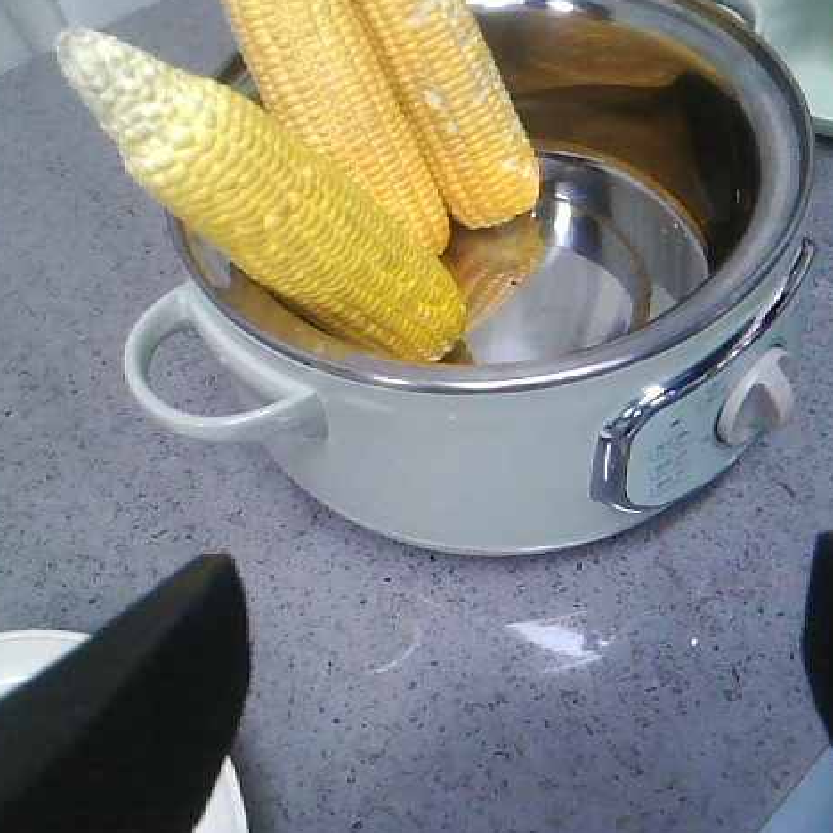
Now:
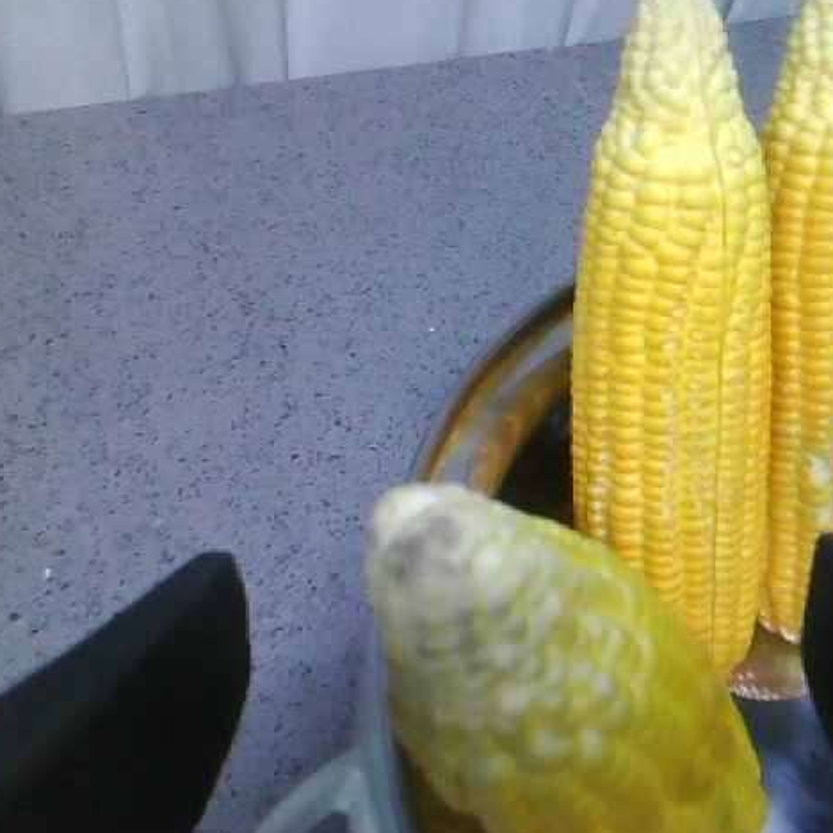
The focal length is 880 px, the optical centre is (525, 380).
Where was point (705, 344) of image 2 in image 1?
[303, 25]
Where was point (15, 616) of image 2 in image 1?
[7, 413]
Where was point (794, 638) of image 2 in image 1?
[483, 224]
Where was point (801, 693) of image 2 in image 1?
[517, 269]
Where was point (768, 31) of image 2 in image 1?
out of view
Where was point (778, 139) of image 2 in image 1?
out of view
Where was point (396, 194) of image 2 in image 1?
hidden
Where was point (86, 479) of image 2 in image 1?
[23, 329]
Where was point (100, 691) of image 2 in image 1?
on the gripper
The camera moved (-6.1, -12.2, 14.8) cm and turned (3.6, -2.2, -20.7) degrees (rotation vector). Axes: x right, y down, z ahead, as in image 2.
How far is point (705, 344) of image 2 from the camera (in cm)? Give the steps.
Match in image 1: (303, 25)
Lens distortion: small
Corrected for the turn = (303, 25) rotated by (-3.6, 2.2, 20.7) degrees = (468, 41)
Shift in y = 41 - 344 = -303 px
Pixels from centre = 41 - 380 = -339 px
Depth = (focal length × move down - pixels from centre × move ahead) / shift = (880 × (-12.2) - (-339) × 14.8) / (-303) = (-10736 - (-5017.2)) / (-303) = -5718.8 / (-303) = 18.9 cm
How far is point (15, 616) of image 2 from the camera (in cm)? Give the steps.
Match in image 1: (7, 413)
Lens distortion: small
Corrected for the turn = (7, 413) rotated by (-3.6, 2.2, 20.7) degrees = (63, 291)
Shift in y = 291 - 616 = -325 px
Pixels from centre = 291 - 380 = -89 px
Depth = (focal length × move down - pixels from centre × move ahead) / shift = (880 × (-12.2) - (-89) × 14.8) / (-325) = (-10736 - (-1317.2)) / (-325) = -9418.8 / (-325) = 29.0 cm
